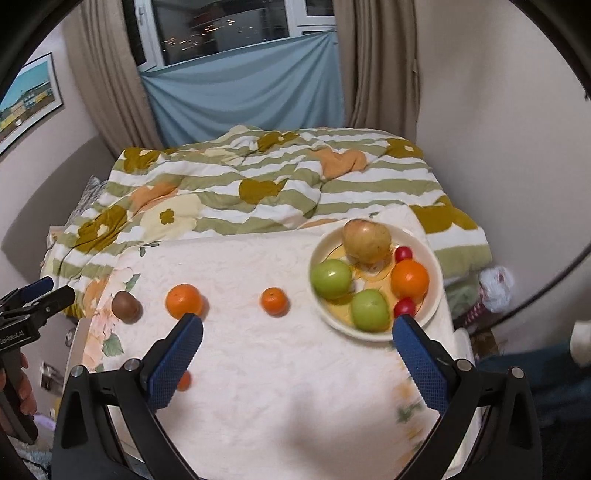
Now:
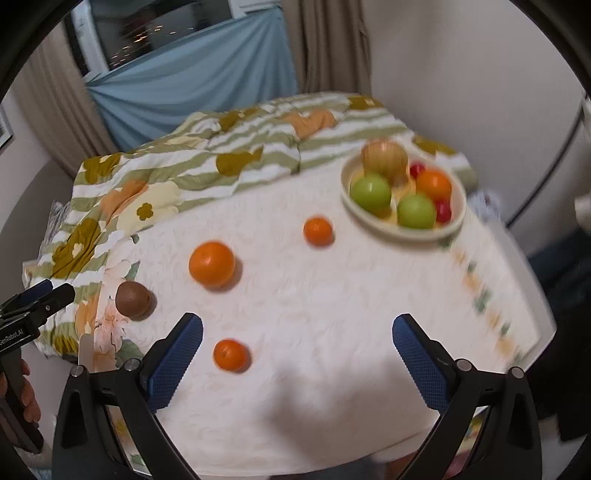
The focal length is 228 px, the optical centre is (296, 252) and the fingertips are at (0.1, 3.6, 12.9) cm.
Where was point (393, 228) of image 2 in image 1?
[337, 322]
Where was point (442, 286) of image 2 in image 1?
[370, 386]
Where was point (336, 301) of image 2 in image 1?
[265, 366]
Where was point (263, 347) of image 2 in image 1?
[199, 381]
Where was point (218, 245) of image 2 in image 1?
[192, 289]
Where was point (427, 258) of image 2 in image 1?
[368, 355]
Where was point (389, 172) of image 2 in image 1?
[363, 256]
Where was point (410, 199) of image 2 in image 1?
[367, 295]
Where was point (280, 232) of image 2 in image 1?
[247, 290]
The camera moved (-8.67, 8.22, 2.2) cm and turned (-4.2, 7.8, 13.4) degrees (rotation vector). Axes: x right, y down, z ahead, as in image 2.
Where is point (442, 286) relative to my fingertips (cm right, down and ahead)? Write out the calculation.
Match in image 1: (370, 386)
Lens distortion: too large to triangulate
Depth by eye ≈ 23.3 cm
Right of the camera ≈ 17.8 cm
Down from the camera ≈ 4.1 cm
Offset = (right, down, depth) − fingertips = (17.8, 4.1, 23.3) − (0.1, 3.6, 12.9) = (17.7, 0.5, 10.4) cm
If I closed now, would that point be between the fingertips? no
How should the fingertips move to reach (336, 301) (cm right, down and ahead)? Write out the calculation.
Match in image 1: (265, 366)
Lens distortion: noticeable, but triangulation still works here
Without the rotation = (265, 366) rotated by (4.2, -7.8, -13.4) degrees = (260, 355)
Disparity in x = 260 − 336 = -76 px
Pixels from centre = 260 − 296 = -36 px
Depth = (focal length × move right − pixels from centre × move ahead) ÷ disparity = (228 × (-8.67) − (-36) × 2.2) ÷ (-76) = (-1976.76 − (-79.2)) ÷ (-76) = -1897.56 ÷ (-76) = 25.0 cm
Right of the camera ≈ 4.5 cm
Down from the camera ≈ 5.6 cm
Offset = (right, down, depth) − fingertips = (4.5, 5.6, 25.0) − (0.1, 3.6, 12.9) = (4.4, 2.0, 12.1) cm
If I closed now, would that point be between the fingertips? no
